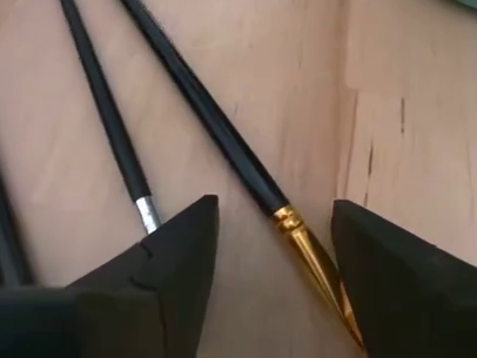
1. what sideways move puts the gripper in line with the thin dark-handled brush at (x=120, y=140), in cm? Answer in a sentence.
Laterally, the thin dark-handled brush at (x=120, y=140) lies away from the gripper tips by 4.7 cm to the left.
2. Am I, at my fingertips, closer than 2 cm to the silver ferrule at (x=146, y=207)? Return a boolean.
False
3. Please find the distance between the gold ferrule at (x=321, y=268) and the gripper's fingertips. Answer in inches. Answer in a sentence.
The gold ferrule at (x=321, y=268) sits 0.7 in from the gripper's fingertips.
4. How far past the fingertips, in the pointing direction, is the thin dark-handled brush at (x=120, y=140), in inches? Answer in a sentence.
The forward offset of the thin dark-handled brush at (x=120, y=140) from the gripper's fingertips along the gripper's pointing direction is 0.3 in.
